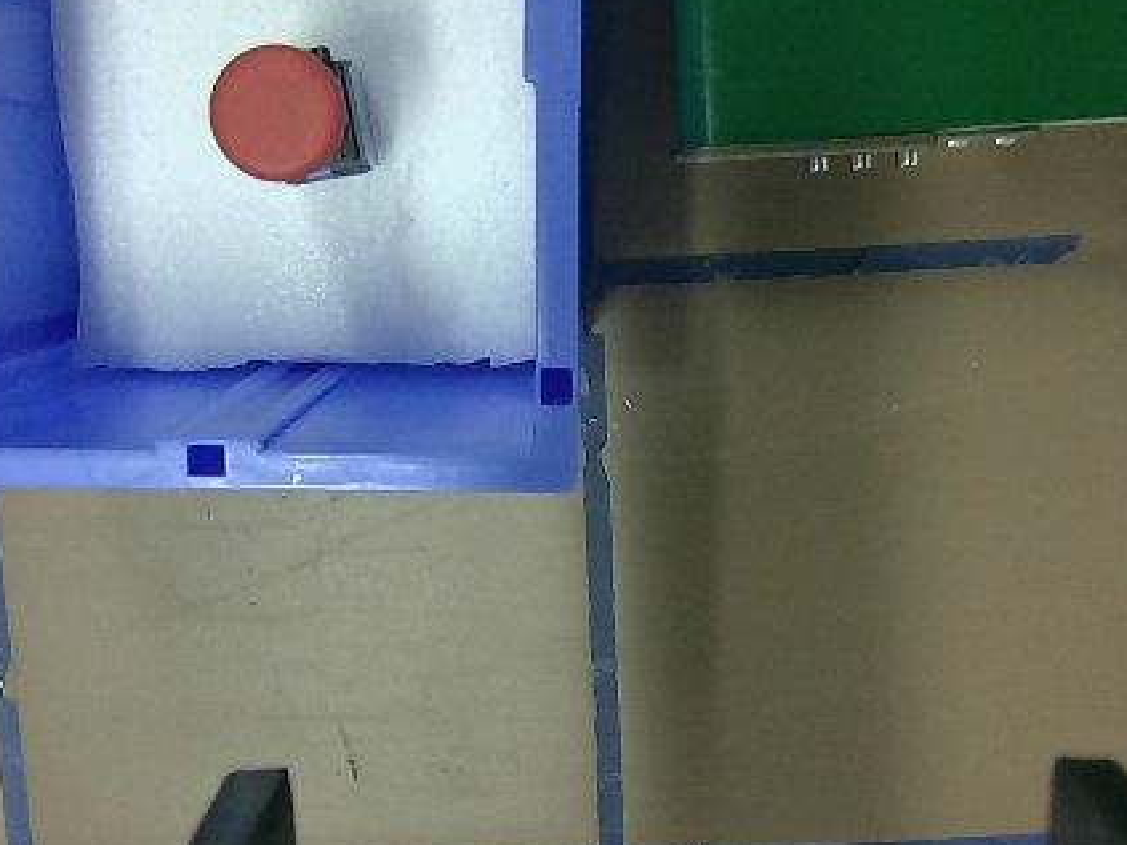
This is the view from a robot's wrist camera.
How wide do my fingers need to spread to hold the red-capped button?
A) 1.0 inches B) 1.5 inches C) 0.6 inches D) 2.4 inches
B
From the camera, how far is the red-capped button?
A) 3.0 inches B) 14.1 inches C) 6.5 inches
B
